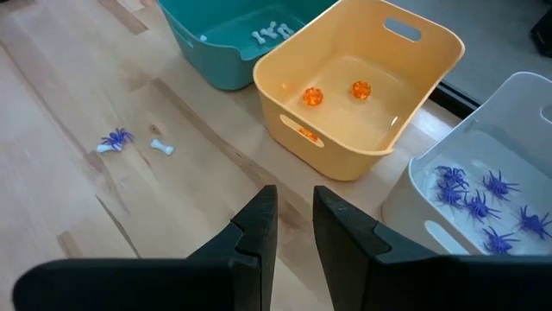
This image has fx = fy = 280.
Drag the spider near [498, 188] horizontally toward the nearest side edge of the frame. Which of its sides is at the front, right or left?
Right.
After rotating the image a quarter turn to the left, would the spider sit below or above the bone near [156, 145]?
Above.
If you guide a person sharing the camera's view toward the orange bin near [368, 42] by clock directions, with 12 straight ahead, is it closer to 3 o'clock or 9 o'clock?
3 o'clock.
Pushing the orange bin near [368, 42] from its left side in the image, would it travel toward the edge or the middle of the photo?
The edge.
